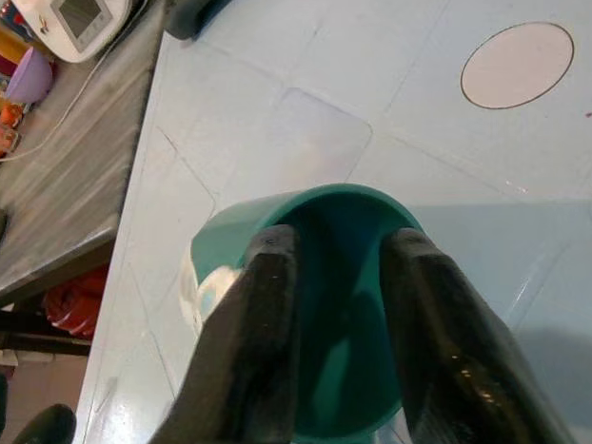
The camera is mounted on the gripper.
Checking: how far is point [512, 17] from my camera right now?
[A] 12.7 centimeters
[B] 8.2 centimeters
[C] 19.6 centimeters
Answer: C
quick check: point [388, 42] or point [478, 235] closer to cam?
[A] point [478, 235]
[B] point [388, 42]
Answer: A
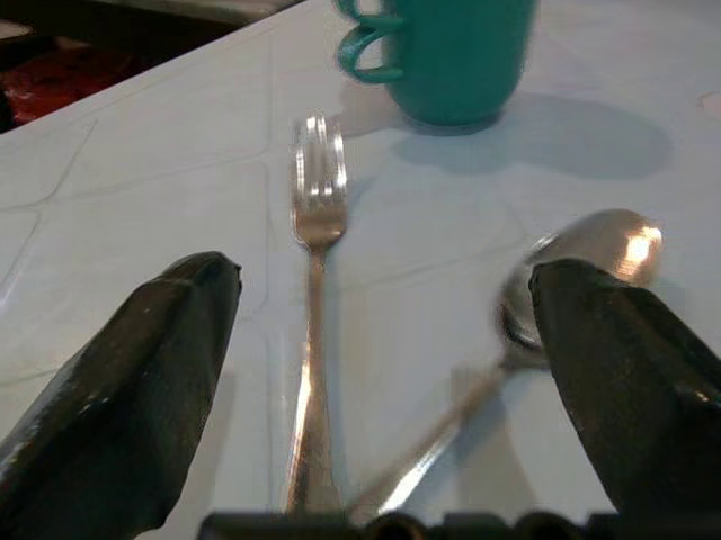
Checking: how far is point [319, 326] from my camera right now?
[A] 17.3 centimeters
[B] 9.8 centimeters
Answer: A
quick check: point [441, 281] or point [247, 167] closer to cam?
[A] point [247, 167]
[B] point [441, 281]
Answer: B
